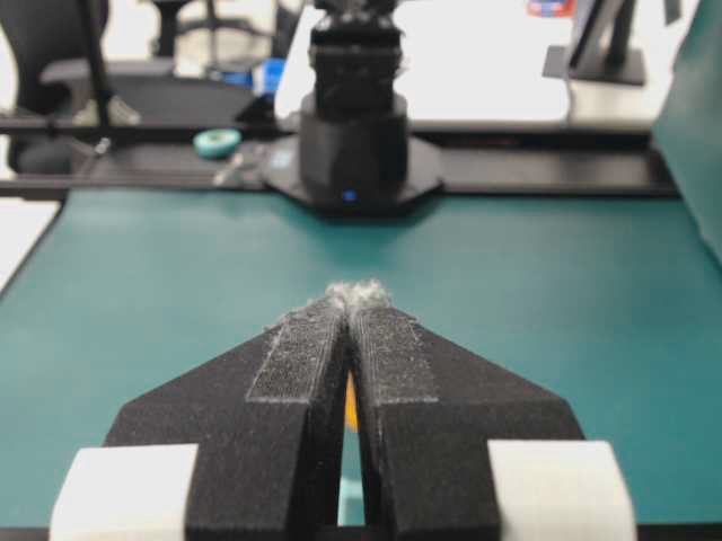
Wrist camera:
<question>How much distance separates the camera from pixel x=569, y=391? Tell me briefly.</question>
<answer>Somewhere near 0.553 meters.</answer>
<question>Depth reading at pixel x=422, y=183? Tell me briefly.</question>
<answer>Roughly 0.784 meters from the viewpoint.</answer>
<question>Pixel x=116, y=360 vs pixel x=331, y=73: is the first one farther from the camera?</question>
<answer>no</answer>
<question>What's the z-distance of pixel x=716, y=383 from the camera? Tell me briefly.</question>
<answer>The depth is 0.562 meters.</answer>
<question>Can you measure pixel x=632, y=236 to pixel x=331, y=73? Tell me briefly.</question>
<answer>That's roughly 0.350 meters.</answer>
